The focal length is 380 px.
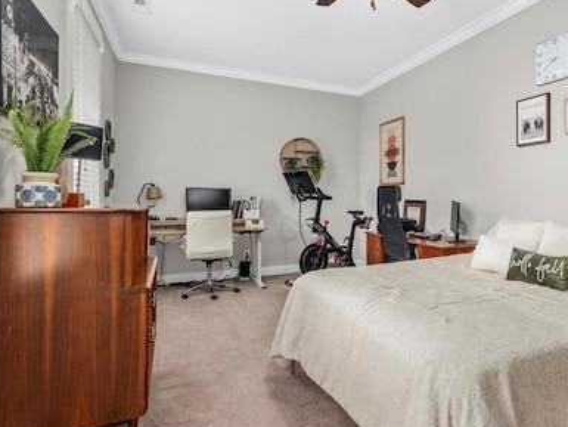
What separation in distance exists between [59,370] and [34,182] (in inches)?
30.2

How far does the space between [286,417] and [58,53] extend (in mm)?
2499

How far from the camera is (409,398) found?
1328mm

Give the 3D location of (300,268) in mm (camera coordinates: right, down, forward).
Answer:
(299, 786, 5649)

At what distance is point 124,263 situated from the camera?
1.79 m

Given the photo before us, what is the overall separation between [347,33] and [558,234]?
9.61 ft

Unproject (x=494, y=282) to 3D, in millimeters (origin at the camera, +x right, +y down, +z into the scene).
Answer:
(1312, 431, 2163)

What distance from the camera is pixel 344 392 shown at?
1.78m

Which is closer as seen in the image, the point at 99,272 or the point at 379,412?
the point at 379,412

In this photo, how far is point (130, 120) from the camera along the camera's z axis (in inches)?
205

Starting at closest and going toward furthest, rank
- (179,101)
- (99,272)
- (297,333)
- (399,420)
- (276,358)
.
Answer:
(399,420), (99,272), (297,333), (276,358), (179,101)

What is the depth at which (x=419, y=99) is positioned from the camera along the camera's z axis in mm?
4494

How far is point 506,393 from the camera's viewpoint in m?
1.15

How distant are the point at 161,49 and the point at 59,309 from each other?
3.97m

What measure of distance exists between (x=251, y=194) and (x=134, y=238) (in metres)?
3.91

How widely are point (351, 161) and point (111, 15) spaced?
143 inches

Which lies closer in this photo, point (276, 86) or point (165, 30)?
point (165, 30)

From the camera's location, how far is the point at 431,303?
1.78 m

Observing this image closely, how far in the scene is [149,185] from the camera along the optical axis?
5270 mm

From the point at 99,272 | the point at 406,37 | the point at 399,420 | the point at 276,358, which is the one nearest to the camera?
the point at 399,420

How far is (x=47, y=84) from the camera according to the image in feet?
7.68

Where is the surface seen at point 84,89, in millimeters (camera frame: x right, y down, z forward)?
(-1601, -1050, 3487)

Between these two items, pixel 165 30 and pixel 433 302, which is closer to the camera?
pixel 433 302
